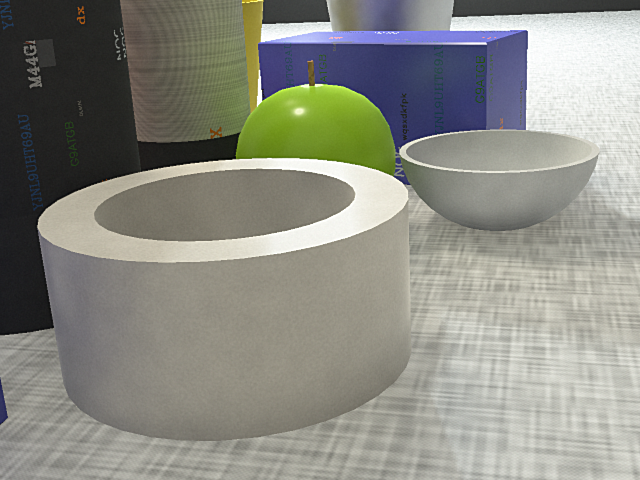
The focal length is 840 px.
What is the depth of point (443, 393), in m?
0.229
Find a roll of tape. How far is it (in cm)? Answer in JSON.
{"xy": [230, 300], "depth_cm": 20.0}
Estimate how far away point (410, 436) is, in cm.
20.9
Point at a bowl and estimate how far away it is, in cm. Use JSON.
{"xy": [498, 190], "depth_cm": 33.0}
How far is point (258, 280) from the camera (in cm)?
20.0
